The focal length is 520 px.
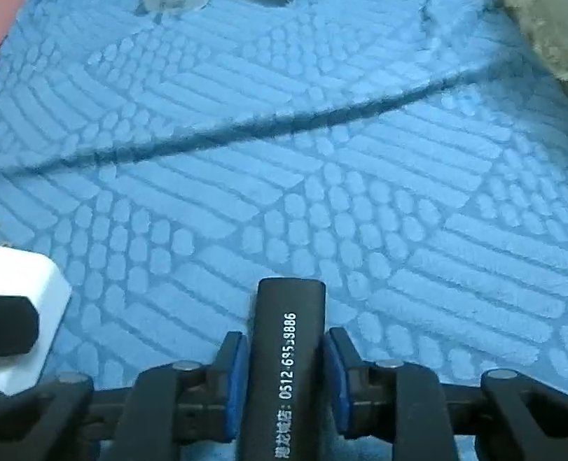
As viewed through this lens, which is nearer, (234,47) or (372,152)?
(372,152)

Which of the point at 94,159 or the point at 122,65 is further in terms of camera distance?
the point at 122,65

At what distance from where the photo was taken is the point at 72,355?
179 millimetres

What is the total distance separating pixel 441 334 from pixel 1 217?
199 mm

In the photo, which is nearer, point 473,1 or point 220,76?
point 220,76

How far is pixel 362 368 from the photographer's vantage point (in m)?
0.110

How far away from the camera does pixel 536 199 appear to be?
21.7 centimetres

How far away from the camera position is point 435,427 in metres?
0.074

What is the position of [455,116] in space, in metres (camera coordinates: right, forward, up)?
(0.087, 0.251, 0.058)

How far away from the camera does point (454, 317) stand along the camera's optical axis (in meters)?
0.186

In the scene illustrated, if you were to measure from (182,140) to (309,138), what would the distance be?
59 millimetres

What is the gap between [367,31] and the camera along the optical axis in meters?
0.299

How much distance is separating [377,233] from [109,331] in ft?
0.367

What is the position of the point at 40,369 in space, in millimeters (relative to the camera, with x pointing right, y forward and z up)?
(-88, 169, -51)

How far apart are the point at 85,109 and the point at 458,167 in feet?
0.638

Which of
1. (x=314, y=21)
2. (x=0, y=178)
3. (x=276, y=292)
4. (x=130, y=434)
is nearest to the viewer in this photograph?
(x=130, y=434)

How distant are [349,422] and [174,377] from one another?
36mm

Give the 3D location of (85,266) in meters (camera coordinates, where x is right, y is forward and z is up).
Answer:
(-0.082, 0.203, -0.015)

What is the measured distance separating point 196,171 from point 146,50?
0.112 metres

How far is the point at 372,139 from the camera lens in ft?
0.793

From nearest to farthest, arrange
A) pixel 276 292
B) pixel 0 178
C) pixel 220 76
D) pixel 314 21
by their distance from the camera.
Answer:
pixel 276 292 < pixel 0 178 < pixel 220 76 < pixel 314 21

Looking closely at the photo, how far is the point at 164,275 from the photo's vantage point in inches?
7.87

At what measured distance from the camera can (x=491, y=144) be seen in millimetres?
237
